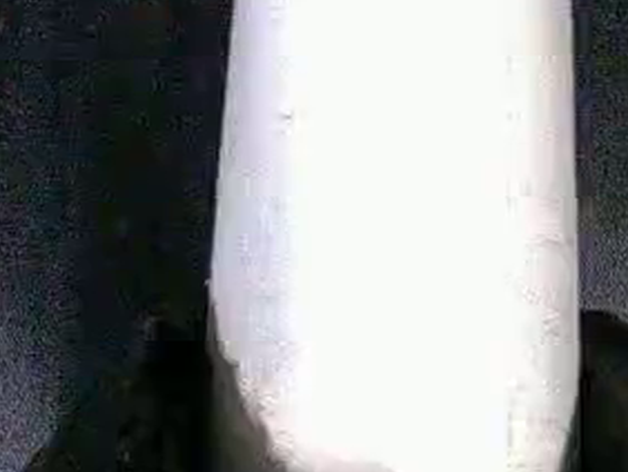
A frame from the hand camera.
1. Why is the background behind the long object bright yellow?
It isn't yellow; it's dark.
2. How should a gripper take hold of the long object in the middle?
Gently, by its two long sides.
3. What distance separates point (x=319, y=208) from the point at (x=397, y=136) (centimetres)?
Approximately 1.0 cm.
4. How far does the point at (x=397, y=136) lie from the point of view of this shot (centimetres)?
That's 8.5 cm.
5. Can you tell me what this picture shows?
A blurry, overexposed close-up of a long pale object against a dark, grainy background, with black shapes near the bottom corners.
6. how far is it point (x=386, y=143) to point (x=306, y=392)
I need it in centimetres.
2.5 cm
